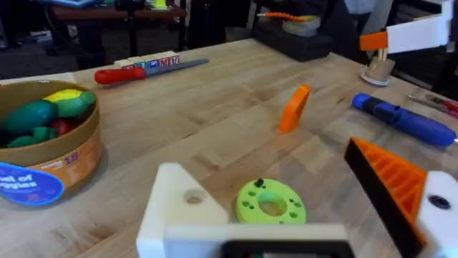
Input: narrower than 10 cm, the blue screwdriver at (x=404, y=121)? Write 1 for yes and 0 for no.
Output: 1
Input: Work out how far the tan bucket is from the camera's viewpoint. Answer in centimetres. Round it. Answer in a sentence.
Output: The tan bucket has a depth from the camera of 28 cm.
Input: The bare white holder or the blue screwdriver at (x=404, y=121): which one is farther away from the camera? Answer in a sentence.
Output: Between the bare white holder and the blue screwdriver at (x=404, y=121), the one lying at greater depth is the blue screwdriver.
Input: What's the range from the camera to the red-handled screwdriver at (x=151, y=72), in centimetres? Round it. Answer in a sentence.
Output: The camera sees the red-handled screwdriver at (x=151, y=72) at a depth of 60 cm.
